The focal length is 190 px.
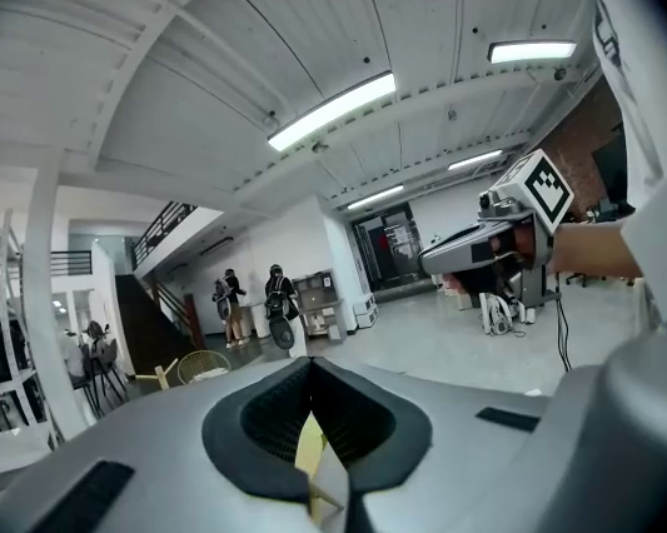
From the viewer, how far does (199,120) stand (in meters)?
1.203

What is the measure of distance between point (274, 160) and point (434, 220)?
462.3 cm

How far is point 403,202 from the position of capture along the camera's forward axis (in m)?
5.264

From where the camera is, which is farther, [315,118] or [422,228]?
[422,228]

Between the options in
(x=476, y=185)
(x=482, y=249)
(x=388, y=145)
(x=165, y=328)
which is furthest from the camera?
(x=476, y=185)

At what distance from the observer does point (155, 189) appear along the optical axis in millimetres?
1503

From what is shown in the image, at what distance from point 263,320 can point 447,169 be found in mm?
5405

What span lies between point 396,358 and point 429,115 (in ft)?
10.680

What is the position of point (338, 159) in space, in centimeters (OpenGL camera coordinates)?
(10.9, 167.5, -272.6)

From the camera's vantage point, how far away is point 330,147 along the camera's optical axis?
213.3 cm

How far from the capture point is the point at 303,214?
144.43 inches

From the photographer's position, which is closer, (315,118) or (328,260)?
(315,118)

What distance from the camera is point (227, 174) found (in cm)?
216.0

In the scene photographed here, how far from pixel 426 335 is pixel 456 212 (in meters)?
4.067

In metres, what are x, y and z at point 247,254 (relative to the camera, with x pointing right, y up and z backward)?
(-1.972, 0.274, -4.022)

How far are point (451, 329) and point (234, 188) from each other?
3835mm

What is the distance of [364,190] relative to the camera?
13.106 ft

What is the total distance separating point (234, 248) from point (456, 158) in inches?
213.16

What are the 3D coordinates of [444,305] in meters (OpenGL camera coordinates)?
(2.201, -0.770, -3.475)

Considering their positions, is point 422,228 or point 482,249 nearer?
point 482,249

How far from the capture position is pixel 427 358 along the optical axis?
6.394 ft

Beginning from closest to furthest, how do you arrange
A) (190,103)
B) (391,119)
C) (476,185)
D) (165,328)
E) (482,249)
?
(482,249) → (190,103) → (391,119) → (165,328) → (476,185)

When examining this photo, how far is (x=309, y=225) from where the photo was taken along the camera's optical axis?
3.648m
